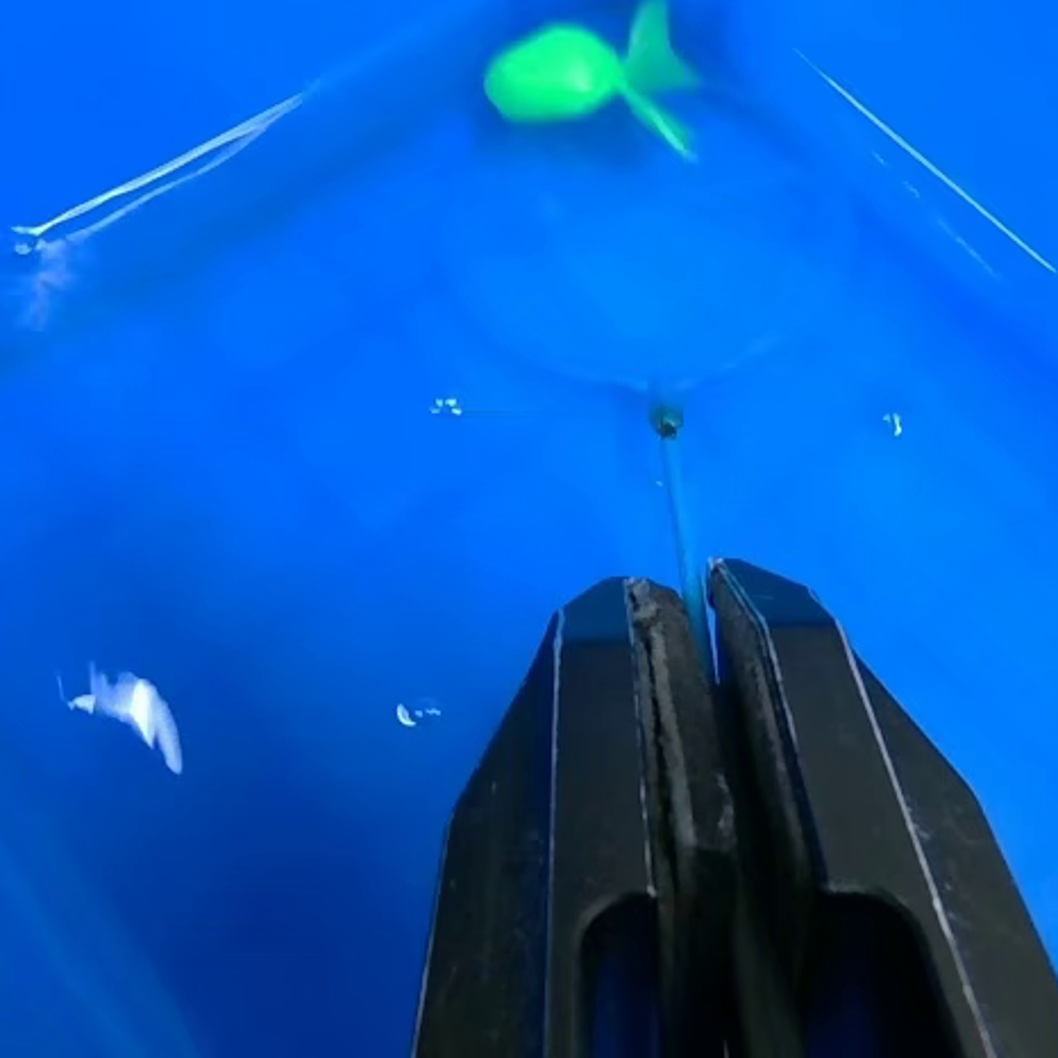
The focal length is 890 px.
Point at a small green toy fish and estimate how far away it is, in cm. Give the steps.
Pixel: (561, 71)
Endpoints: (516, 43), (696, 83)
Apparent size = √((696 − 516)² + (83 − 43)²) = 184 px
Real size ≈ 3.6 cm
Depth = focal length × real size / apparent size = 890 × 3.6 / 184 = 17.4 cm
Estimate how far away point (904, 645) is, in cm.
14.4
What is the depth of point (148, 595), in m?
0.125
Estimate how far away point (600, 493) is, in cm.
13.8
